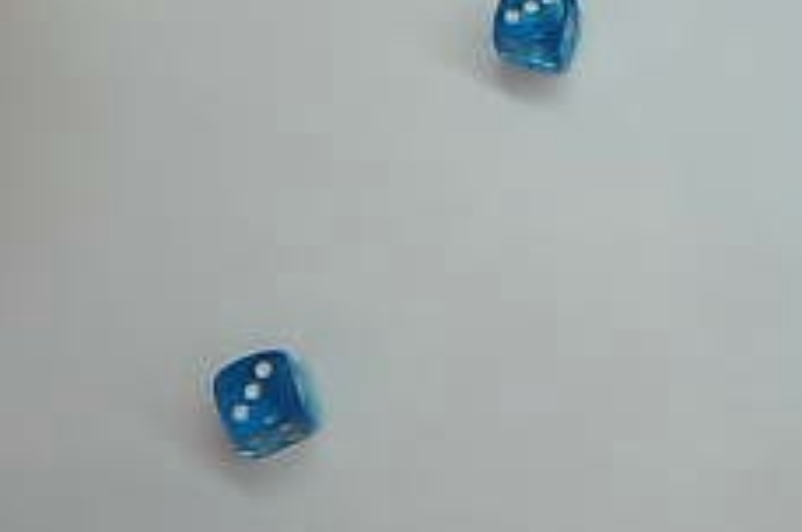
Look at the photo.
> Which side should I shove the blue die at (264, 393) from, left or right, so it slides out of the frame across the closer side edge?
right
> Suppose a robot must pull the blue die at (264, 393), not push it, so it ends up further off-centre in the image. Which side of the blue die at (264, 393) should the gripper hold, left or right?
left
